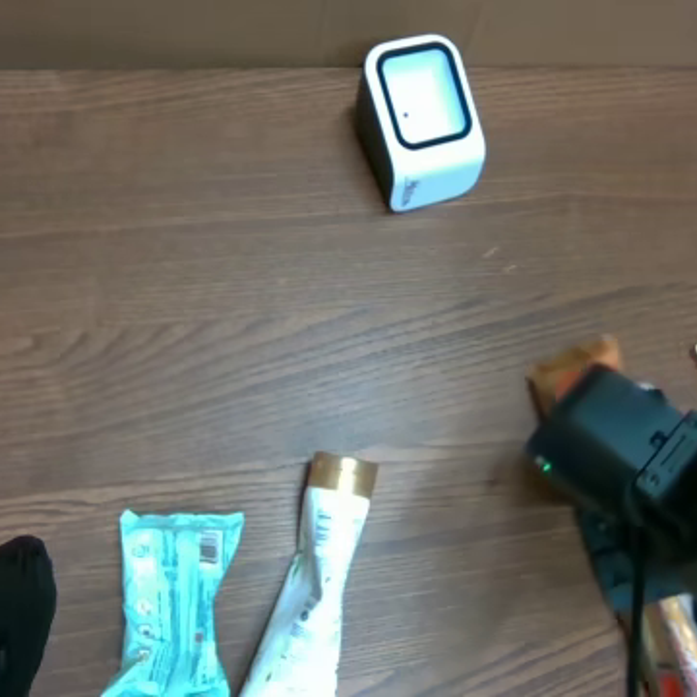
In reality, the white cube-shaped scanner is 101 mm wide.
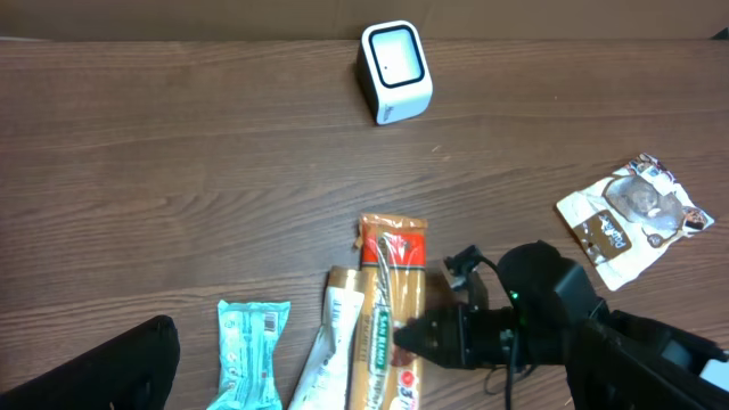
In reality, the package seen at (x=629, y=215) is 144 mm wide.
